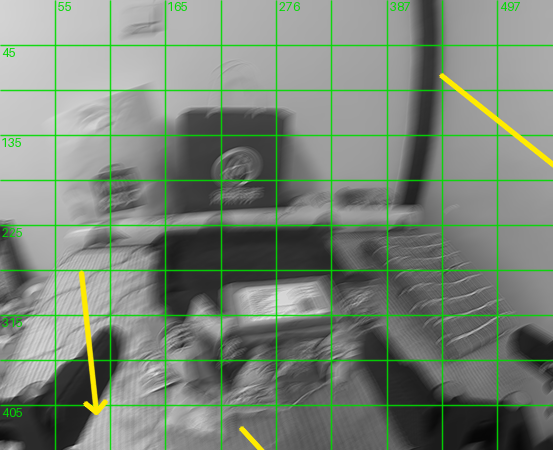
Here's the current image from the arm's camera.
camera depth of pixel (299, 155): 753 millimeters.
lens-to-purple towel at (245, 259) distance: 556 millimeters.
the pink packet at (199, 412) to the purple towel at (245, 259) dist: 333 millimeters.
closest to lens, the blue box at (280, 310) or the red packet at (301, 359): The red packet.
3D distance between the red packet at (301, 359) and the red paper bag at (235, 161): 417 millimeters.
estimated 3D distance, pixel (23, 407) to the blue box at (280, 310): 336 millimeters.
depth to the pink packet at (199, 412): 251 millimeters.
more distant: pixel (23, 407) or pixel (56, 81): Pixel (56, 81).
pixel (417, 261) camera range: 569 millimeters.
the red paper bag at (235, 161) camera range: 585 millimeters.
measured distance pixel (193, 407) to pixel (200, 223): 381 millimeters.
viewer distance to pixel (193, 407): 254 millimeters.
